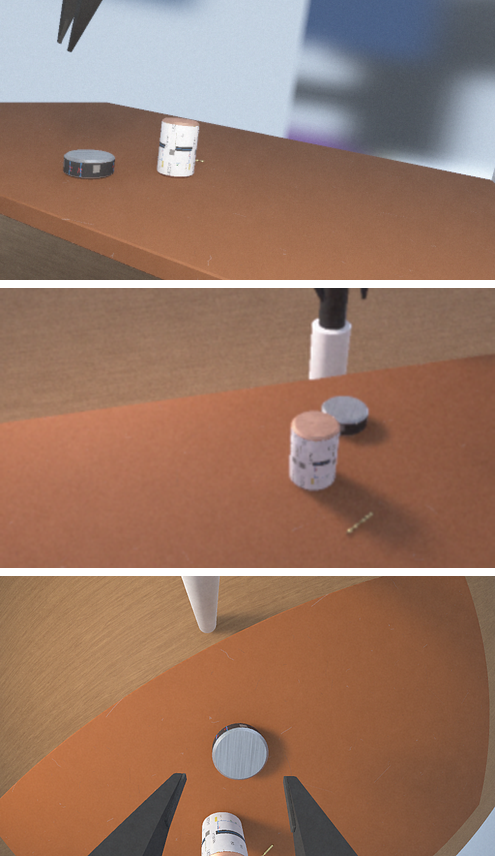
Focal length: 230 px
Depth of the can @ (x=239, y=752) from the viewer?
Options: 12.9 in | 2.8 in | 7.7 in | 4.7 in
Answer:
12.9 in
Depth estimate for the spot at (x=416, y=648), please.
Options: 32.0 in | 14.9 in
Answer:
14.9 in
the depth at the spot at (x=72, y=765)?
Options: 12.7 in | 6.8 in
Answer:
12.7 in
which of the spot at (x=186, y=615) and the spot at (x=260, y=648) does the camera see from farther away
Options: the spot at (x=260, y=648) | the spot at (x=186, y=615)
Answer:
the spot at (x=186, y=615)
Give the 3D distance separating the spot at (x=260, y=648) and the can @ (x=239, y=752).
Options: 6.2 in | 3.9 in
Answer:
6.2 in
